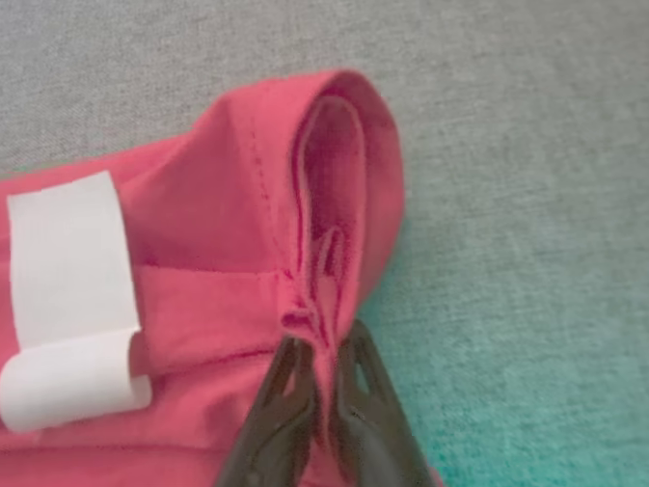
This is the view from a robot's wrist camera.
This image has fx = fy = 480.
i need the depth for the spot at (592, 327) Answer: It's 9.8 cm away.
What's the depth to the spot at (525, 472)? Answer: About 8.8 cm.
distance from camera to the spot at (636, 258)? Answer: 10.2 cm.
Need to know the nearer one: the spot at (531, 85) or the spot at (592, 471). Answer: That would be the spot at (592, 471).
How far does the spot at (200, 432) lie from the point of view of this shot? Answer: That's 9.3 cm.
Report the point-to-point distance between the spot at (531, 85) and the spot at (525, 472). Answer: roughly 9.4 cm
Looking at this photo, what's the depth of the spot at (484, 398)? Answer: Its depth is about 9.5 cm.
